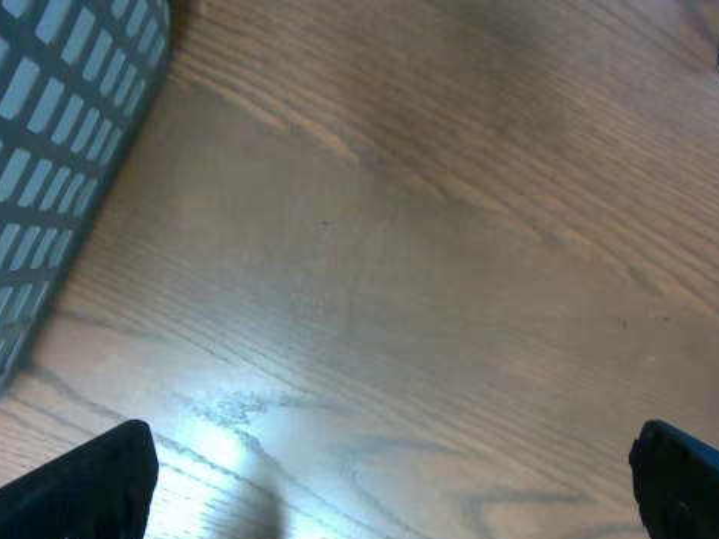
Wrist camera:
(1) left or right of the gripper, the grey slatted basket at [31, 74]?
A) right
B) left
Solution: B
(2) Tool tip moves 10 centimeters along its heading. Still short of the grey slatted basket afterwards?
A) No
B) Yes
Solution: B
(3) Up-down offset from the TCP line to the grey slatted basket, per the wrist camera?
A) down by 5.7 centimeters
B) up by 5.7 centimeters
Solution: B
